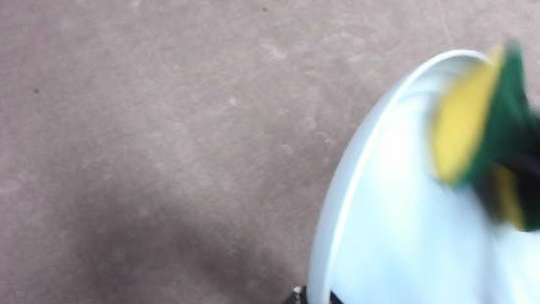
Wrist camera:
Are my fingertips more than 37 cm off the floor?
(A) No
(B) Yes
A
